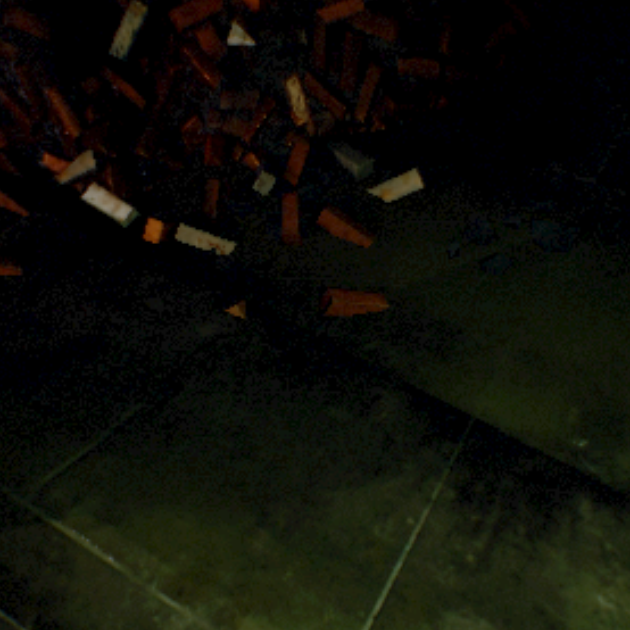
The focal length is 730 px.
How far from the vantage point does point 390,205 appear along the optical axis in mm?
4091

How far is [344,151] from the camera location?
423 cm

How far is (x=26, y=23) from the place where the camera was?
364 cm

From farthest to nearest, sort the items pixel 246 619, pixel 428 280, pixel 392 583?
pixel 428 280, pixel 392 583, pixel 246 619

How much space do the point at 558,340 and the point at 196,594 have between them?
2.14 metres

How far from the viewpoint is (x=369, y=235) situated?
12.9 ft

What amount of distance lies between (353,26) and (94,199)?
177cm

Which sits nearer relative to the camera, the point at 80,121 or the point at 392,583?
the point at 392,583

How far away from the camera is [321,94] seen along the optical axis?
4.18m

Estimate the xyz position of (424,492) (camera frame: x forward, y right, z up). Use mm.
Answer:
(3033, 445, -727)

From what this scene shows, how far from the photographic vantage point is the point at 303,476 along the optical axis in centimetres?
302

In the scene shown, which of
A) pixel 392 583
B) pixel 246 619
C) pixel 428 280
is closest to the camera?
pixel 246 619

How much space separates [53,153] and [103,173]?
0.29m

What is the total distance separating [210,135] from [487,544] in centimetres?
270

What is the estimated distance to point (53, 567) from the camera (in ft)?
8.24

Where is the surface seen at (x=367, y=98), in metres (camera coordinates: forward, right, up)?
(4.24, 0.30, 1.27)

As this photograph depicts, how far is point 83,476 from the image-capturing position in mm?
2754

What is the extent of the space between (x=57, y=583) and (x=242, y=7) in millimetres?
3052

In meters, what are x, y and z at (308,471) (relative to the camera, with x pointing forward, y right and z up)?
(3.03, -0.03, -0.65)

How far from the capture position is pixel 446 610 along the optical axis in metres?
2.69

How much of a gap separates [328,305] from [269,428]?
75cm

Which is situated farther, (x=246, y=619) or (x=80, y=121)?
(x=80, y=121)
